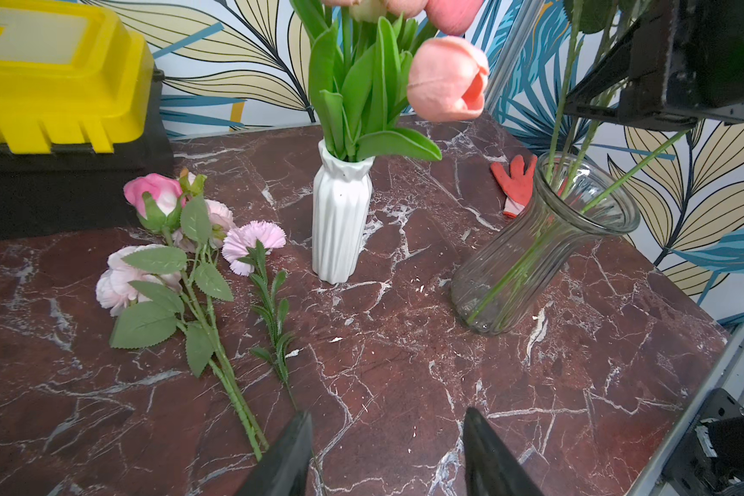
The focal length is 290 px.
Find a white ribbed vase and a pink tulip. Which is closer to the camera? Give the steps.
White ribbed vase: pixel (341, 194), depth ≈ 27.8 cm
Pink tulip: pixel (450, 67), depth ≈ 13.2 cm
Comparison: 13.2 < 27.8
Answer: pink tulip
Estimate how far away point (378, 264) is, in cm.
43.2
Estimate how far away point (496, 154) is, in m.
0.694
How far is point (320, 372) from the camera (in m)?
0.329
